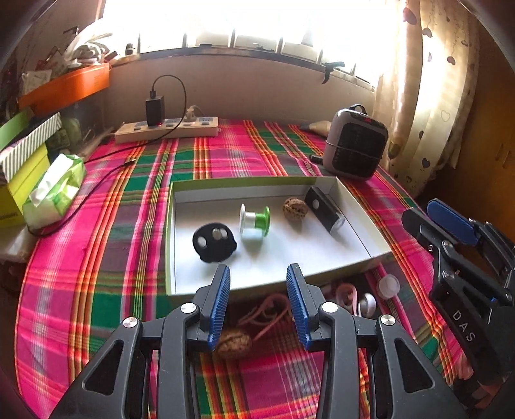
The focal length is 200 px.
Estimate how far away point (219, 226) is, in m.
0.200
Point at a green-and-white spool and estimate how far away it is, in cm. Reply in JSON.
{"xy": [249, 220], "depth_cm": 21.1}
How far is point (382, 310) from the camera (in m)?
0.175
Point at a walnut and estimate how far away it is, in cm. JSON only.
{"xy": [235, 344], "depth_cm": 12.4}
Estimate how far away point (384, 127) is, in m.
0.283
